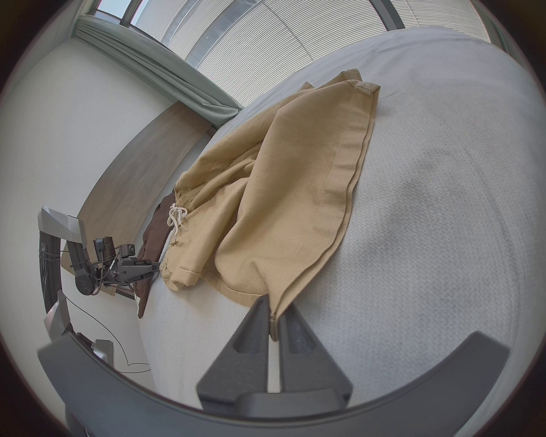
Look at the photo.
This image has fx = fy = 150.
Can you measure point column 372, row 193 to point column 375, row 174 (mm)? Best guess: 15 millimeters.
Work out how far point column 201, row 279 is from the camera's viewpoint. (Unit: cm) Looks like 16.6 centimeters.
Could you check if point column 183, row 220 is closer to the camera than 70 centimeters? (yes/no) Yes.
